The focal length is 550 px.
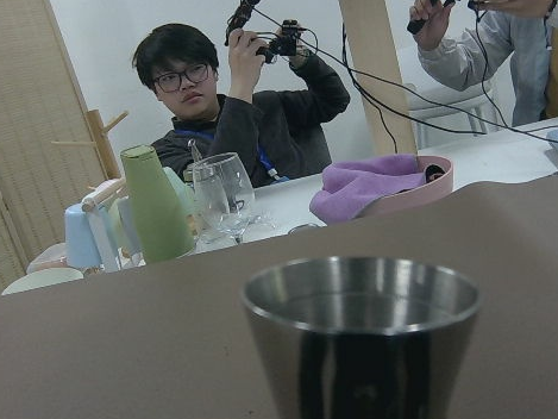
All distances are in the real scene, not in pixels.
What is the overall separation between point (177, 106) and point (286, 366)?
129.6cm

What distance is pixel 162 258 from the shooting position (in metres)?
0.739

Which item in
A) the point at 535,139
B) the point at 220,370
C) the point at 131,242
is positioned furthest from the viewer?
the point at 535,139

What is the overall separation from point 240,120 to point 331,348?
1.154m

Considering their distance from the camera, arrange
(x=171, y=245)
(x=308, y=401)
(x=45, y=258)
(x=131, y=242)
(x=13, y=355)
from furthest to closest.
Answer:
(x=45, y=258) > (x=131, y=242) > (x=171, y=245) > (x=13, y=355) > (x=308, y=401)

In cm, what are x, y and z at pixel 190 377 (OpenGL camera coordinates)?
(-6.4, -12.3, -41.6)

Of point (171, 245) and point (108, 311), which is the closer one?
point (108, 311)

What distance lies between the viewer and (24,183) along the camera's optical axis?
191.5cm

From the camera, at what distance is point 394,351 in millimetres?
167

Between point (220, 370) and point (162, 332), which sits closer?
point (220, 370)

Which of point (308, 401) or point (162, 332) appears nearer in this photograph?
point (308, 401)

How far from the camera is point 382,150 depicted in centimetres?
119.3

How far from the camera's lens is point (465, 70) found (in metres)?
1.348

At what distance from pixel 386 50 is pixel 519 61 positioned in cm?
46.6

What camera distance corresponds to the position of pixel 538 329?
1.150 feet

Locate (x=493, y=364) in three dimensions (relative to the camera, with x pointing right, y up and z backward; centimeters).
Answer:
(12.9, -9.4, -33.2)

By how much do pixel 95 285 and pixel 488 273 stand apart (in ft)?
1.475

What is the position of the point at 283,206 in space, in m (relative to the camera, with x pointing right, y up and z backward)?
(0.010, 0.006, -1.143)

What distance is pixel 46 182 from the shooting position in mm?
1975

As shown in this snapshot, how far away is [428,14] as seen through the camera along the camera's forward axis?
1197 millimetres

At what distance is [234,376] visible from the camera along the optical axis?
40.1 centimetres

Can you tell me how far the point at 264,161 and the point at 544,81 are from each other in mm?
736

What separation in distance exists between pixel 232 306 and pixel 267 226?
0.518m
